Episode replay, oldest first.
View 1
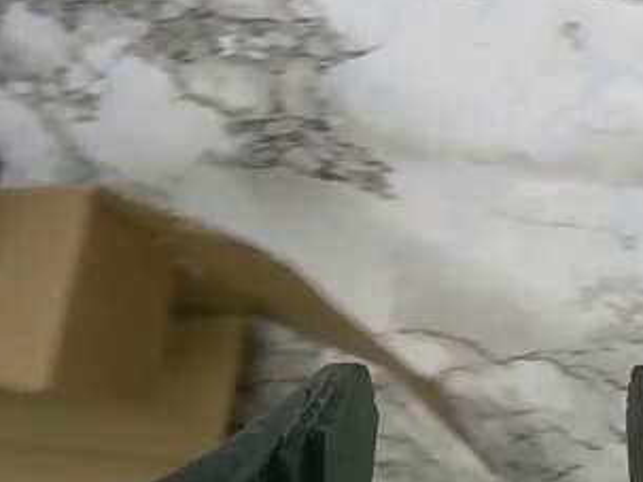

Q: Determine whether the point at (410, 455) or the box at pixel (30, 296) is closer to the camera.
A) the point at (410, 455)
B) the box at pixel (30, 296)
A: B
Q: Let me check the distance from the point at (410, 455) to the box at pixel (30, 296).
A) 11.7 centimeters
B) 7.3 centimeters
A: A
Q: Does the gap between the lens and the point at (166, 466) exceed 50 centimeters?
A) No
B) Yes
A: A
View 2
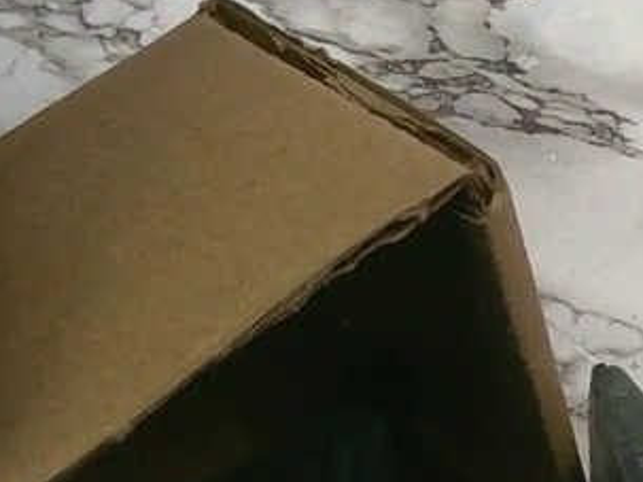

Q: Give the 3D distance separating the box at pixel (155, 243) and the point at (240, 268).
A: 1.1 centimeters
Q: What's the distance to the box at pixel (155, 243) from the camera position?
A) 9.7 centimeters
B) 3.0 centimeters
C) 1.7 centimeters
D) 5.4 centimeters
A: A
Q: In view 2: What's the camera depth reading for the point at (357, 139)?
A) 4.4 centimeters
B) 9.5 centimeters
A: B
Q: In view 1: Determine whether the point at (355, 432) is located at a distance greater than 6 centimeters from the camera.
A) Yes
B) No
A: A
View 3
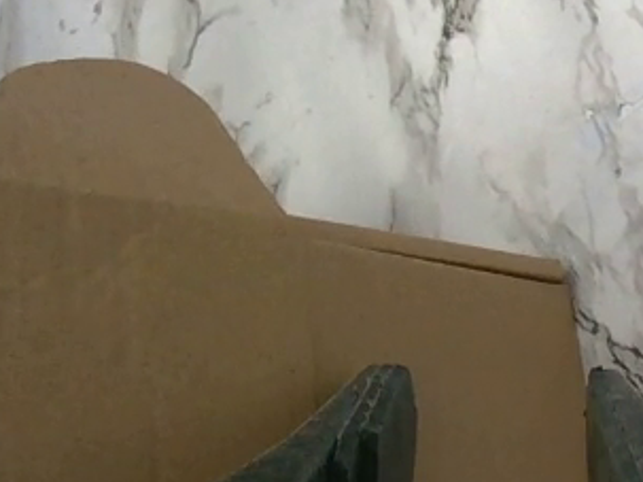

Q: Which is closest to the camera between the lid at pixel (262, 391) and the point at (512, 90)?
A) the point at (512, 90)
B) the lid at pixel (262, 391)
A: B
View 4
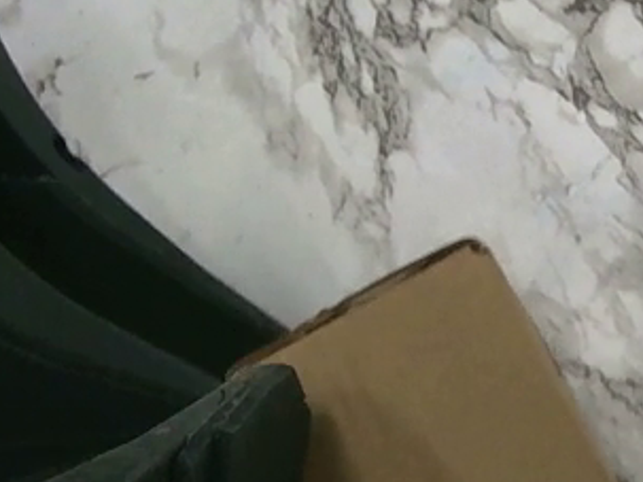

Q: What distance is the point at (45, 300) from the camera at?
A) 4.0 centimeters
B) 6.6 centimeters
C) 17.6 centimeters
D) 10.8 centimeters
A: C
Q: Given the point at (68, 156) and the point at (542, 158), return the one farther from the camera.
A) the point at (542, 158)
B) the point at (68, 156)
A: A
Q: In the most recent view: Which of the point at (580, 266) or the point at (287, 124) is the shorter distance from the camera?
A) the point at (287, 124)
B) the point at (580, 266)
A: B
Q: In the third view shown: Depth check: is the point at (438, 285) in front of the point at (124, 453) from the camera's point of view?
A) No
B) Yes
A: A
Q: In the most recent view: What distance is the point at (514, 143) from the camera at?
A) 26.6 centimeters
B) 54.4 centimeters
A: A
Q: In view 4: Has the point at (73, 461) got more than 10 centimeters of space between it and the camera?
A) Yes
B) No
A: A
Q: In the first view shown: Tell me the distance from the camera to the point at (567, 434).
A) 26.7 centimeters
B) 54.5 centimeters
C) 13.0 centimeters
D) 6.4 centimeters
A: A
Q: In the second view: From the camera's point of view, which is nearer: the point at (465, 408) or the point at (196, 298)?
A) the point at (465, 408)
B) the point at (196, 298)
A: B
